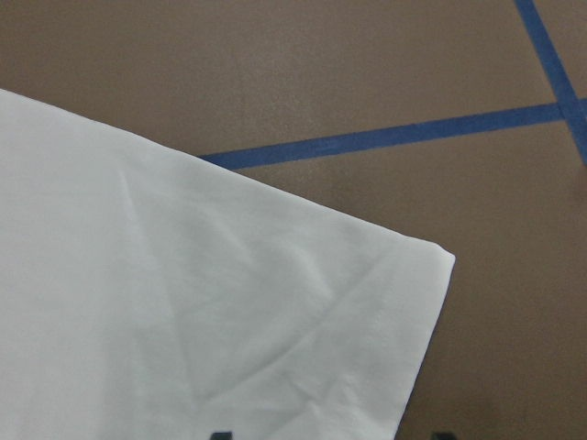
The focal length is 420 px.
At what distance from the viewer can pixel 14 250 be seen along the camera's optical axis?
0.628ft

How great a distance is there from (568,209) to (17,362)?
24.5 centimetres

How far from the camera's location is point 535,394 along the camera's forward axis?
0.163 metres

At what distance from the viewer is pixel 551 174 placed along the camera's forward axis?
0.195 meters

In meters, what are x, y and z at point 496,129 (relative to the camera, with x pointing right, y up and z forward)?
(0.097, 0.043, 0.204)

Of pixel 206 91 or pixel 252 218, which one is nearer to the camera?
pixel 252 218

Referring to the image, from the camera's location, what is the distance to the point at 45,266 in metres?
0.188

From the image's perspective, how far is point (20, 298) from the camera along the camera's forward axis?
0.603 ft

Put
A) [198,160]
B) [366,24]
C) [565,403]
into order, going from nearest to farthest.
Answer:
[565,403]
[198,160]
[366,24]

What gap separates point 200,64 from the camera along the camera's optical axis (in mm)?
225

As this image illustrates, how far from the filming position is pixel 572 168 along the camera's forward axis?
0.196 metres

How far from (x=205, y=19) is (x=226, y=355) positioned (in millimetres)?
179

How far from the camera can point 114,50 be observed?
0.756 feet

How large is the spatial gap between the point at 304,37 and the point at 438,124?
0.086m

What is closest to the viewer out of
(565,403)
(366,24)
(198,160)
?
(565,403)

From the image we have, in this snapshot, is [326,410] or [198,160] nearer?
[326,410]

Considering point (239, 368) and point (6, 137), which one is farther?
point (6, 137)

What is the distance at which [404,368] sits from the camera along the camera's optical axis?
16.8 cm

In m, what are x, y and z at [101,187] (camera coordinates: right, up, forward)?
(-0.092, 0.015, 0.201)

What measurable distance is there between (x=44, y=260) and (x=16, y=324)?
0.094ft

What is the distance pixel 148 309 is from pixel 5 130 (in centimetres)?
12.4

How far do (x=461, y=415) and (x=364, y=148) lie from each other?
4.76 inches

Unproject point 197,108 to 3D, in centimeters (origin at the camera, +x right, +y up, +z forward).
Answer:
(-4.9, 5.6, 21.5)
